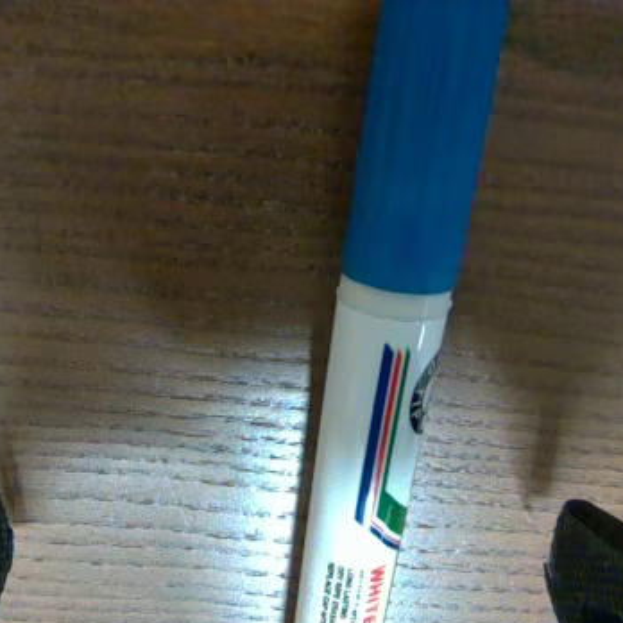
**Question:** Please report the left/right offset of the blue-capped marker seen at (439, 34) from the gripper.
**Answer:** 0.7 in right, more or less.

